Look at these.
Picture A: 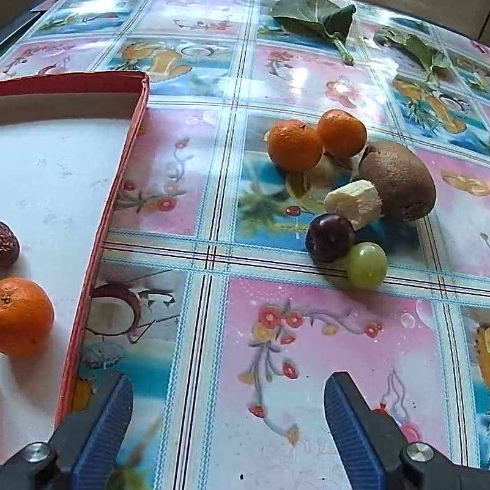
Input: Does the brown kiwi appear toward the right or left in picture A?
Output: right
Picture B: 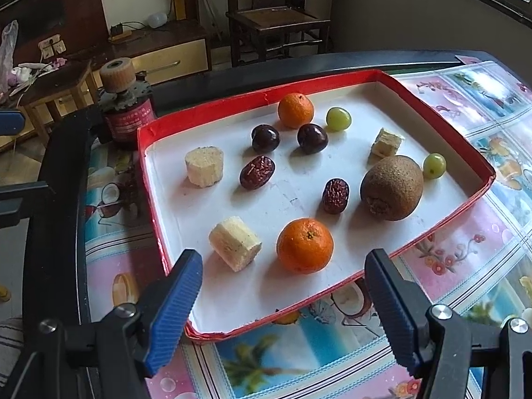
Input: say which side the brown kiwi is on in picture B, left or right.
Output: right
